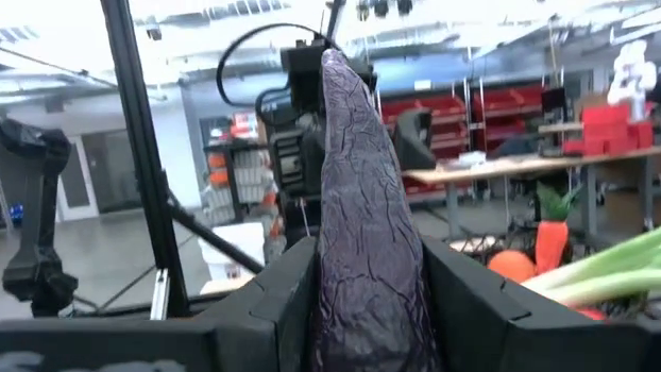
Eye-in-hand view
Is the eggplant @ (363,226) at a shallower depth than the surface at (412,86)?
Yes
Measured from the camera, is the surface at (184,251) farther than the surface at (197,152)?
No
Between the surface at (548,15) and the surface at (621,195), which is at greater depth? Tell me briefly.
I'd go with the surface at (548,15).
What is the distance between the surface at (197,152) and the eggplant @ (363,226), measured point to point? Round it. Tell me briefly.
Estimated: 4.8 meters.
